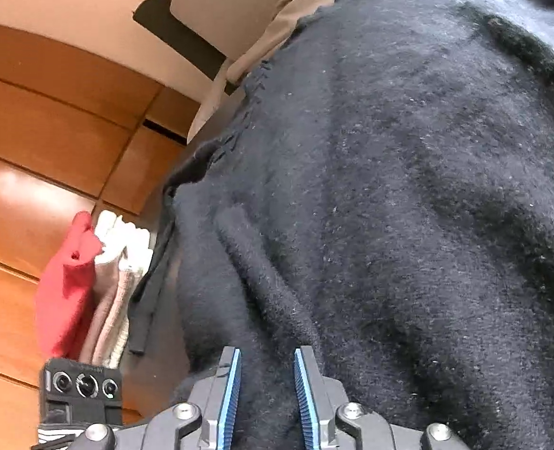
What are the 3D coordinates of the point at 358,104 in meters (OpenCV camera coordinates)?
(0.049, -0.075, 0.165)

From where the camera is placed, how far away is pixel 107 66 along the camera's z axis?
3.537 ft

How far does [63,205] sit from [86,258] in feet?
2.314

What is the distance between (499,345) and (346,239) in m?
0.082

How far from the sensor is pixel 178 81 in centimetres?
128.4

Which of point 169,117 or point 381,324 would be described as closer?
point 381,324

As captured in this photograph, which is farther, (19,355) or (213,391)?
(19,355)

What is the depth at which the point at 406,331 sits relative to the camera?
0.299ft

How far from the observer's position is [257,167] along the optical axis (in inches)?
9.33

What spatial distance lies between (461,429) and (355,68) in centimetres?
21.5

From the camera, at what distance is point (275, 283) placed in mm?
147

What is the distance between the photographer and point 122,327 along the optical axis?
414mm

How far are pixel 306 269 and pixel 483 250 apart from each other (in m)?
0.084

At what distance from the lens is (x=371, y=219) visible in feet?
0.408

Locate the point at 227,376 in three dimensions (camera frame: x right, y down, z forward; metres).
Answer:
(-0.017, 0.051, 0.089)

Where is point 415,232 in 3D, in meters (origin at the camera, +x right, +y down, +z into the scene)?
(0.054, 0.001, 0.105)

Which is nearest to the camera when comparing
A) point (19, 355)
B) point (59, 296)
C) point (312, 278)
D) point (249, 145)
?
point (312, 278)

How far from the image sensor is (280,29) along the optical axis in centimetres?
66.6

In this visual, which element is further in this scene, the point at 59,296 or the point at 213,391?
the point at 59,296

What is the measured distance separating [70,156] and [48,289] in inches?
29.18

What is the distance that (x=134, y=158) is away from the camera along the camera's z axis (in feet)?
3.616

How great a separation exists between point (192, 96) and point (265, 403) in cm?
153.1

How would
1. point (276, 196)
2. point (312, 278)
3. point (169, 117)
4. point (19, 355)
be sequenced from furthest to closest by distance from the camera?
point (169, 117), point (19, 355), point (276, 196), point (312, 278)
